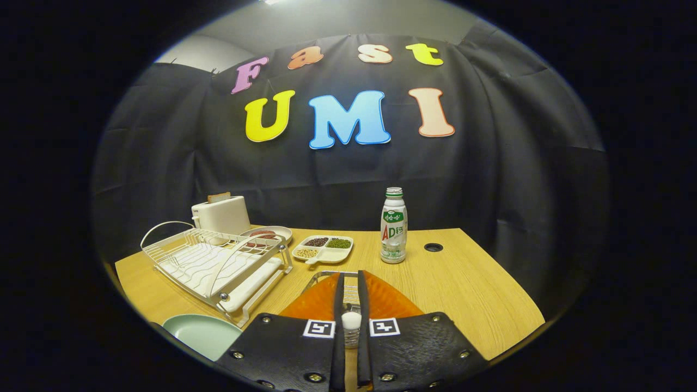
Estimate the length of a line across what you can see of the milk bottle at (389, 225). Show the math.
True span ≈ 5.9 cm
Edge pixels: (380, 225), (407, 225)
Span in pixels = 407 - 380 = 27 px
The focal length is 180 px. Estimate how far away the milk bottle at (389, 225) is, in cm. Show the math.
Distance = focal length × true span / span in pixels = 180 × 5.9 / 27 = 39.3 cm
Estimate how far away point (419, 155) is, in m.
0.670
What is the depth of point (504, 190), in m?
0.552
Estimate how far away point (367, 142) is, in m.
0.693
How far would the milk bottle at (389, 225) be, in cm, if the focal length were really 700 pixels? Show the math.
Distance = focal length × true span / span in pixels = 700 × 5.9 / 27 = 153.0 cm
